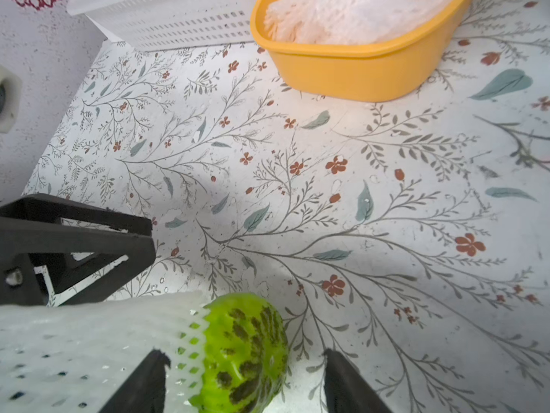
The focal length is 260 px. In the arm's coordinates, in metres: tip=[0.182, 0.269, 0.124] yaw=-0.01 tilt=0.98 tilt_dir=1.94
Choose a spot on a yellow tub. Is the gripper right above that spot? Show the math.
Yellow tub: at (379, 71)
Spot straight below the gripper: (320, 356)
Offset right in the picture ≈ 0.073 m
Offset up in the picture ≈ 0.176 m
Picture right, in the arm's axes = (cos(yaw), sin(yaw)) = (cos(-0.01), sin(-0.01)) = (1.000, -0.010)
Picture up, in the arm's axes = (-sin(yaw), cos(yaw)) = (0.010, 1.000)
Move = offset right * picture right + offset up * picture up = 0.073 * (1.000, -0.010) + 0.176 * (0.010, 1.000) = (0.075, 0.175) m
Target = tip + move = (0.182, 0.269) + (0.075, 0.175) = (0.257, 0.444) m
Distance to move = sqrt(0.075^2 + 0.175^2) = 0.190 m
Lined up (within 0.02 m)? 0.190 >= 0.02, so no
